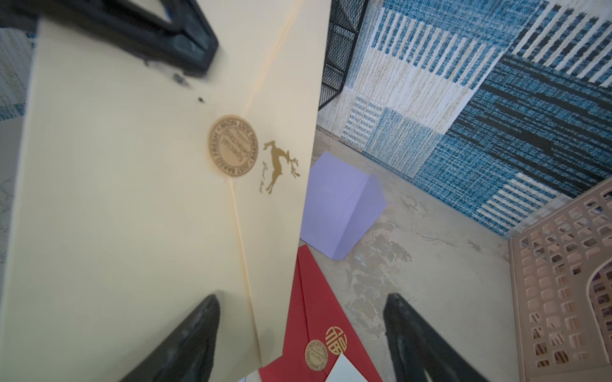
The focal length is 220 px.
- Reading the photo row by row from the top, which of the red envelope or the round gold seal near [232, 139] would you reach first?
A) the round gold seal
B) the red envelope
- A
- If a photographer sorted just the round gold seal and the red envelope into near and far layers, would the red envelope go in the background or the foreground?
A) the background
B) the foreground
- A
